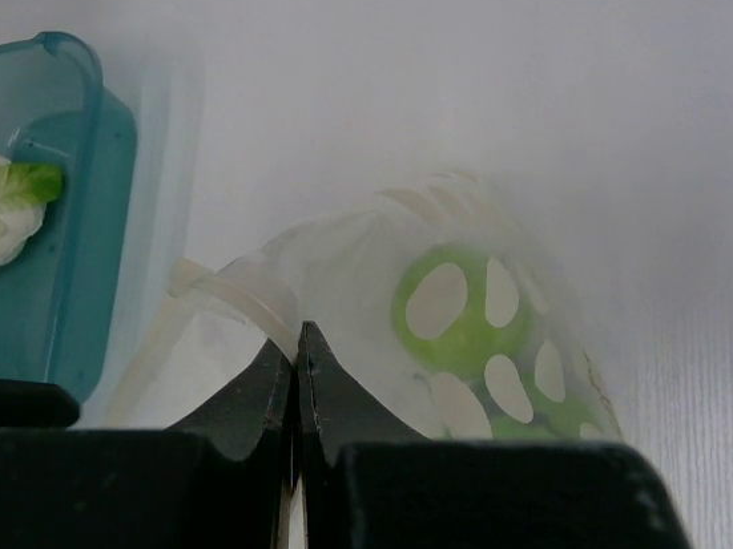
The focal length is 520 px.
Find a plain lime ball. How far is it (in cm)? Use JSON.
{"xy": [462, 350], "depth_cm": 34.5}
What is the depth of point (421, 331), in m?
0.36
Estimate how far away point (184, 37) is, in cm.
50.2
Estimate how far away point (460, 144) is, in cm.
37.0
